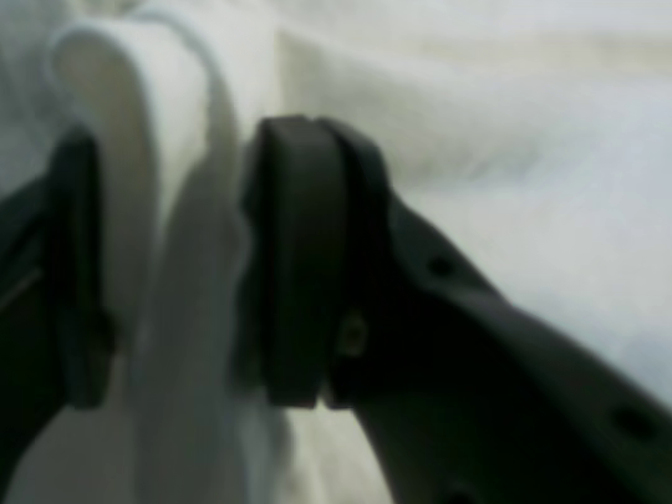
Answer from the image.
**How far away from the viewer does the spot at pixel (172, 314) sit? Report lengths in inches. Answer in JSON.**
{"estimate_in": 4.0}

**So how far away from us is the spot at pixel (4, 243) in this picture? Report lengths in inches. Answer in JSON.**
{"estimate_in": 3.2}

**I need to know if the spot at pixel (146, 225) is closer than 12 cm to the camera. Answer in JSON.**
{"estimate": true}

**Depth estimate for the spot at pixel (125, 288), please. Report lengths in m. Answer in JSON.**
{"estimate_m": 0.100}

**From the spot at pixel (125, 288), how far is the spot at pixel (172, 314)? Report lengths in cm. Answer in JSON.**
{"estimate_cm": 0.8}

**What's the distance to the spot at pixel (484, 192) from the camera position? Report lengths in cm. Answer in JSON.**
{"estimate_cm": 15.6}

